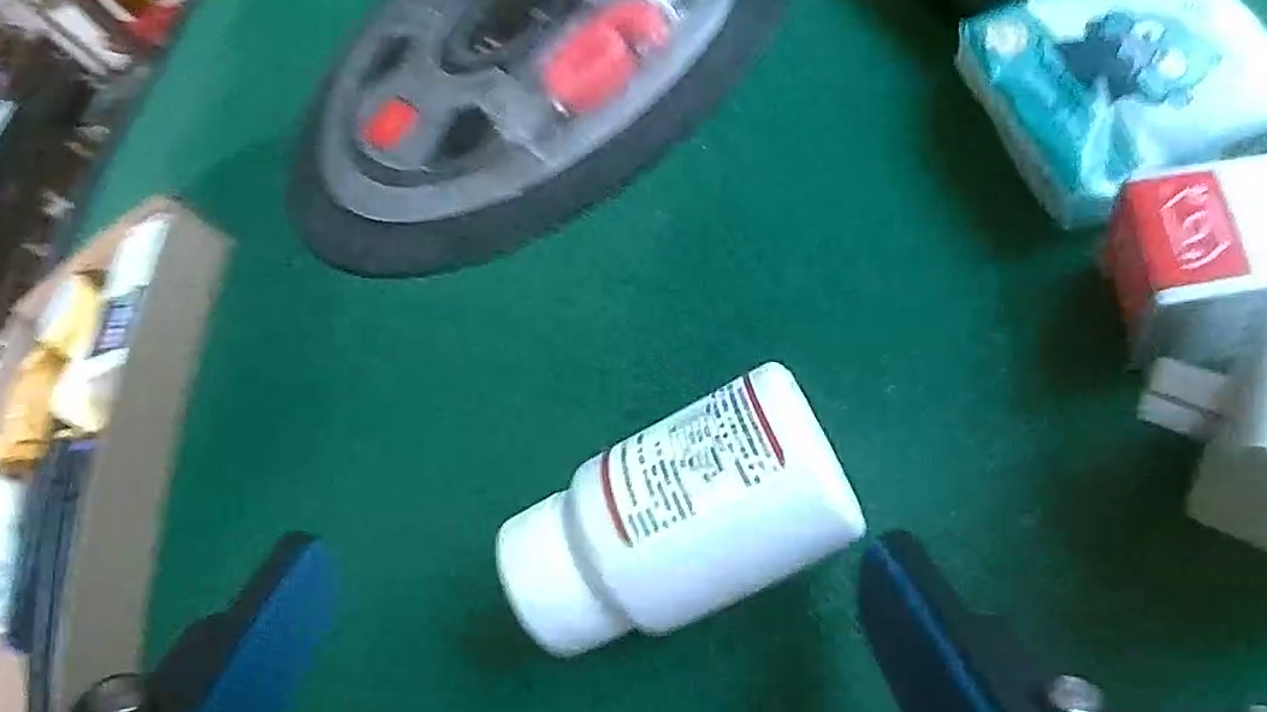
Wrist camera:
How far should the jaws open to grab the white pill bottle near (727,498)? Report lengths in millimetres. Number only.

34

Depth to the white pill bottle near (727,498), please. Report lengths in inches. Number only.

4.6

